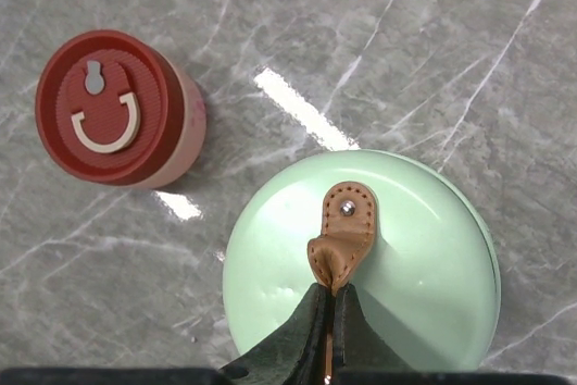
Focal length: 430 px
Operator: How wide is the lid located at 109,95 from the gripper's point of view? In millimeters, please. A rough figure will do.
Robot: 117 millimetres
